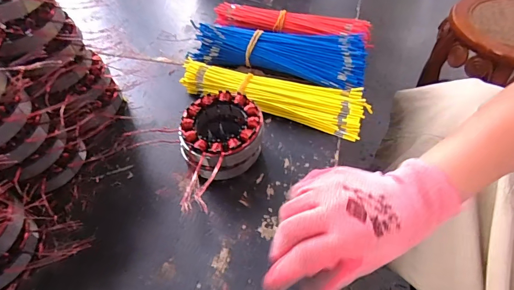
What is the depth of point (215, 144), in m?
0.37
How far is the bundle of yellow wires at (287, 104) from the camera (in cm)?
48.0
